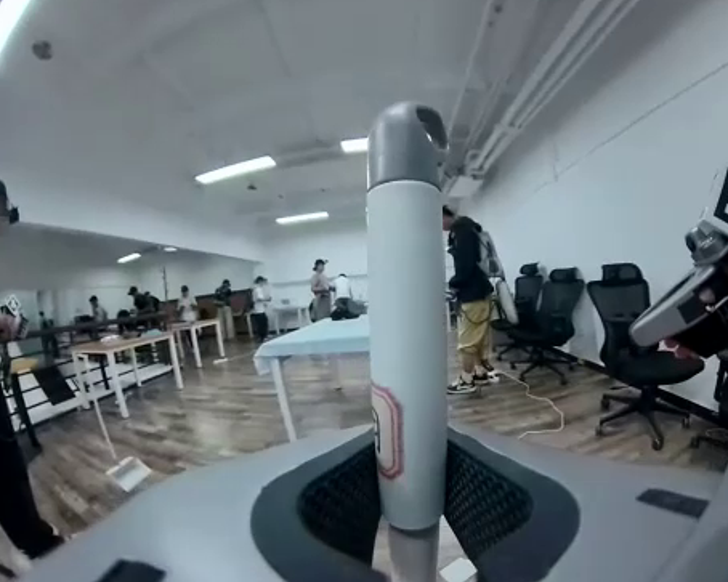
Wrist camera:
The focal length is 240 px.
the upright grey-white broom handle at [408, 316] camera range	7 cm
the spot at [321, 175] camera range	473 cm
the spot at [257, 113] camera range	294 cm
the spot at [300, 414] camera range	194 cm
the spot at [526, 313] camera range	243 cm
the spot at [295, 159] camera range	410 cm
